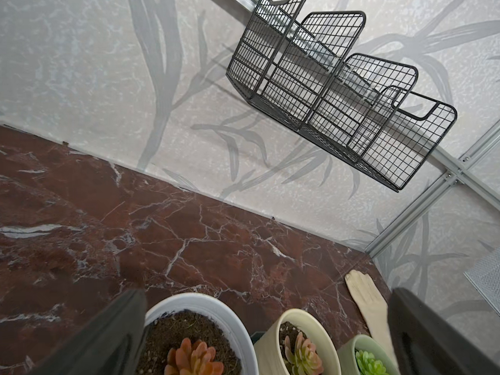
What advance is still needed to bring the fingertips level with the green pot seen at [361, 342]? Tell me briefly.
17.7cm.
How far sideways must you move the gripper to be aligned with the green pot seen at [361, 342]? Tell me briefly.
Around 15.8cm right.
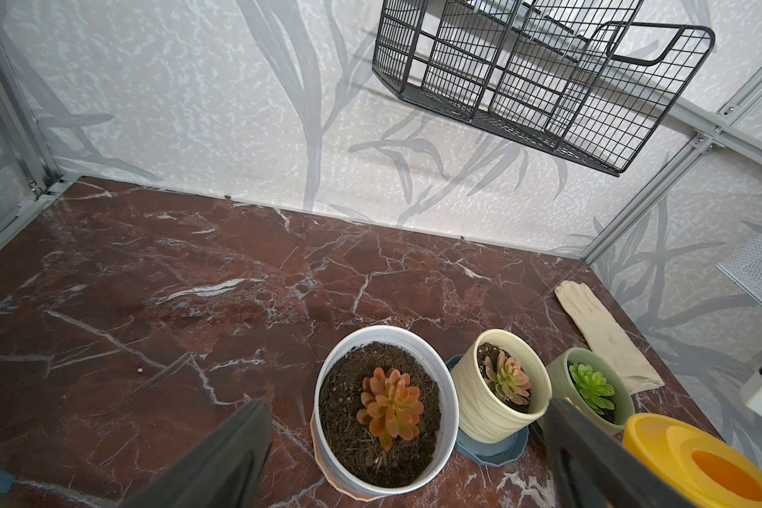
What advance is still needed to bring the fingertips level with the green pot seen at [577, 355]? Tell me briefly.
24.3cm.
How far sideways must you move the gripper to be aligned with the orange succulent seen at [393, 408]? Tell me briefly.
Around 1.0cm left.
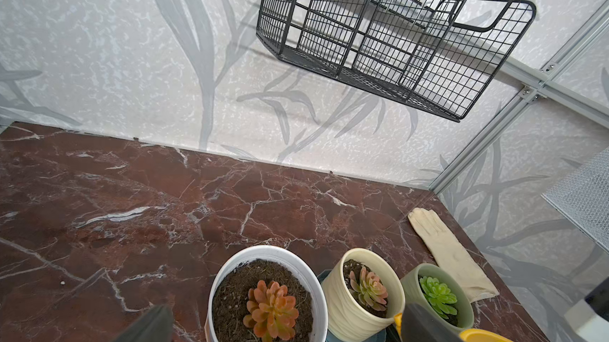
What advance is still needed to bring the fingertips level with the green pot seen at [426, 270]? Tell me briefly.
24.4cm.
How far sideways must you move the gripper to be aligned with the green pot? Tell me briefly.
Around 24.8cm right.
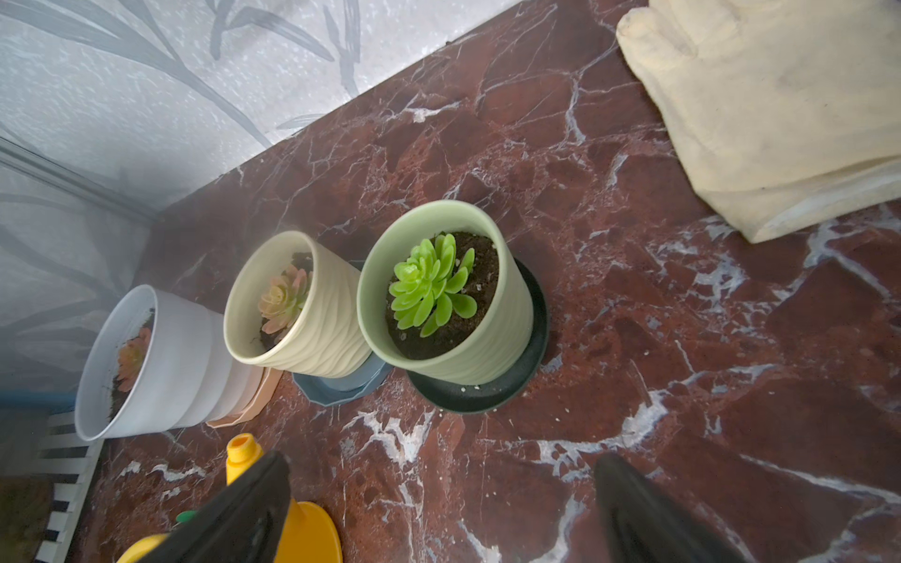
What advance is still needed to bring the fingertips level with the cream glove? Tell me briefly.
20.1cm.
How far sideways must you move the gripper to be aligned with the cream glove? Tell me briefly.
Around 23.4cm right.
